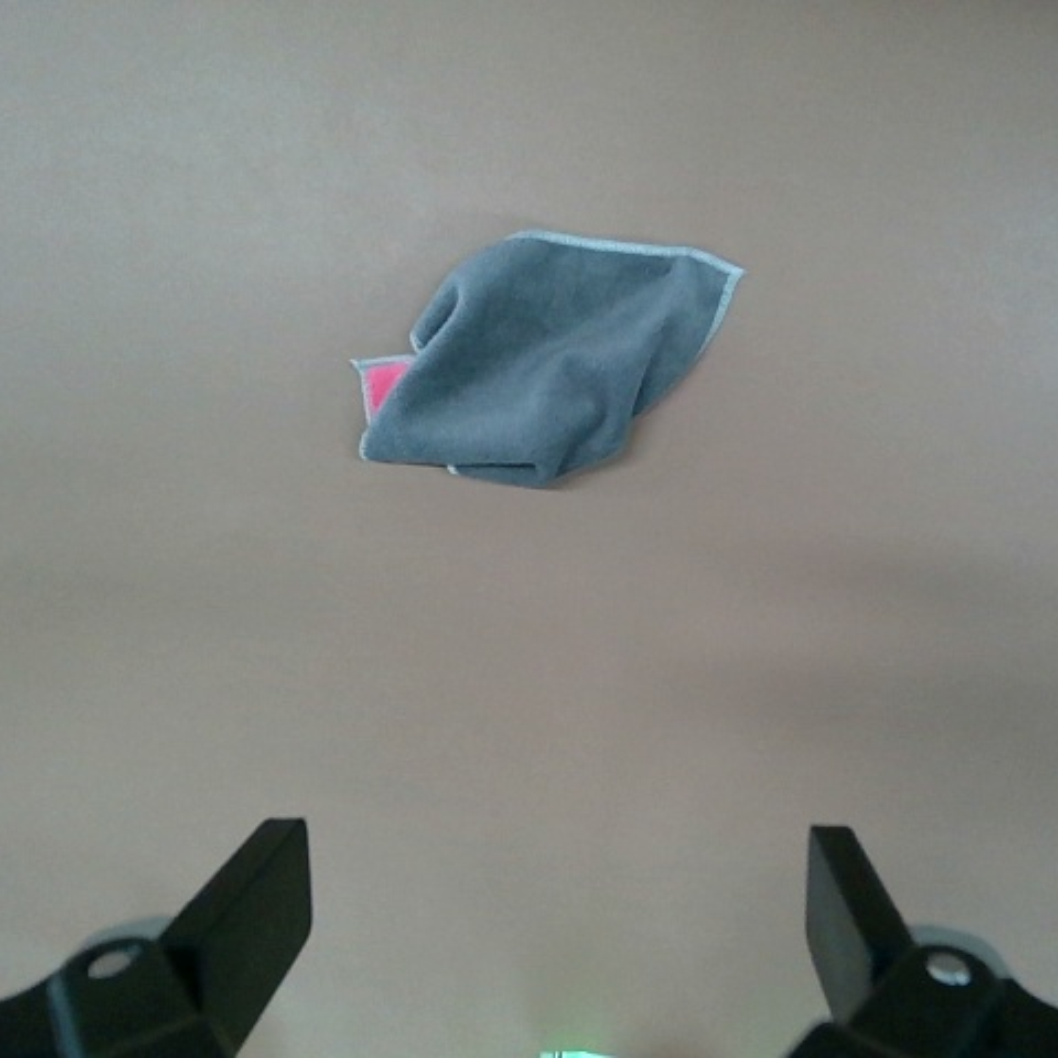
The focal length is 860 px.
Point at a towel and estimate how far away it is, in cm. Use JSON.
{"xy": [547, 358], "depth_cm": 54.5}
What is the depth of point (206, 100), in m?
0.529
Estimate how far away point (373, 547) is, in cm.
59.0
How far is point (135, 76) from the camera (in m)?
0.527
